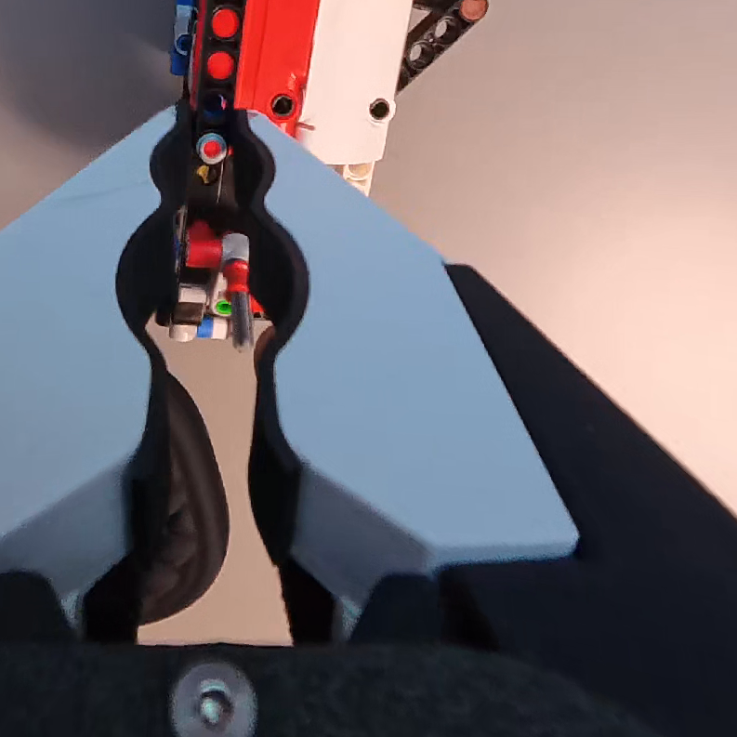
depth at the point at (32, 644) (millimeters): 59
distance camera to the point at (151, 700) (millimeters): 55
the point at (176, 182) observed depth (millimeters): 112
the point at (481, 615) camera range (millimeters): 69
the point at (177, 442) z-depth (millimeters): 302
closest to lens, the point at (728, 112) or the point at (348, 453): point at (348, 453)
